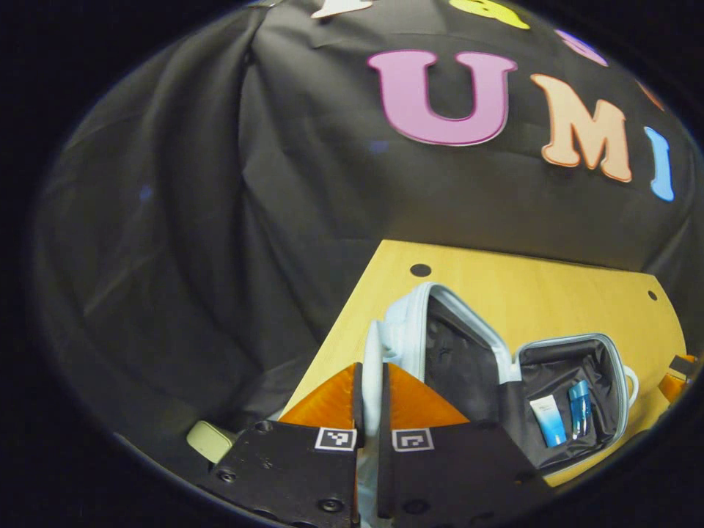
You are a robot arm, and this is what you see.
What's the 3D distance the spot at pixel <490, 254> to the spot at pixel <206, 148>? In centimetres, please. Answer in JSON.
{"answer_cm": 85}

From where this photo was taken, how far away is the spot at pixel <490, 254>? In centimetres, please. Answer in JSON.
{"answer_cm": 61}

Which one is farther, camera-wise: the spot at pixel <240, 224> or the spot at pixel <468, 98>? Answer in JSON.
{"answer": "spot at pixel <240, 224>"}

